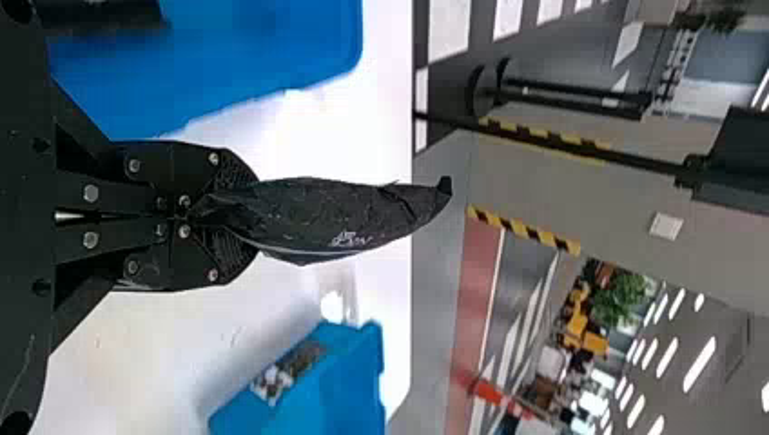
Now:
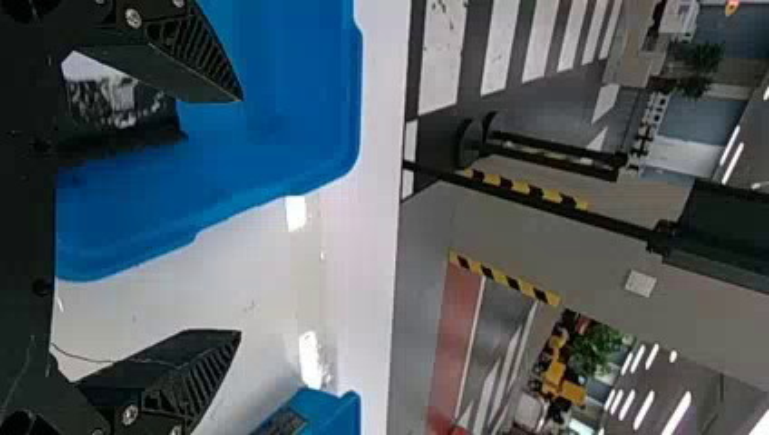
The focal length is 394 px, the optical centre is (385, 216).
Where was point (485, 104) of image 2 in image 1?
[498, 46]
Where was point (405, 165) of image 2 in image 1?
[416, 117]
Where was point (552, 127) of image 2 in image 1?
[570, 73]
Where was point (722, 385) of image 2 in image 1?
[749, 327]
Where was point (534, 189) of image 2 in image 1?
[553, 134]
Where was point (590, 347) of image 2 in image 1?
[612, 299]
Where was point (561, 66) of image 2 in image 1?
[579, 4]
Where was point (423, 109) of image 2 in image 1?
[433, 56]
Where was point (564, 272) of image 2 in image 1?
[586, 220]
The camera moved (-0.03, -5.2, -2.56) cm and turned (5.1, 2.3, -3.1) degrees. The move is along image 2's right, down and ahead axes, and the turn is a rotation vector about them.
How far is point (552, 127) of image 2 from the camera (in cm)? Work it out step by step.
Same point in image 1: (570, 73)
Lens distortion: small
Corrected for the turn = (570, 73) rotated by (-5.1, -2.3, 3.1) degrees = (553, 123)
Parallax in y = 123 - 127 = -4 px, too small to triangulate
Estimated depth ≈ 417.6 cm
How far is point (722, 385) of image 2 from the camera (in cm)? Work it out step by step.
Same point in image 1: (749, 327)
Lens distortion: small
Corrected for the turn = (749, 327) rotated by (-5.1, -2.3, 3.1) degrees = (724, 380)
Parallax in y = 380 - 385 = -5 px, too small to triangulate
Estimated depth ≈ 494.9 cm
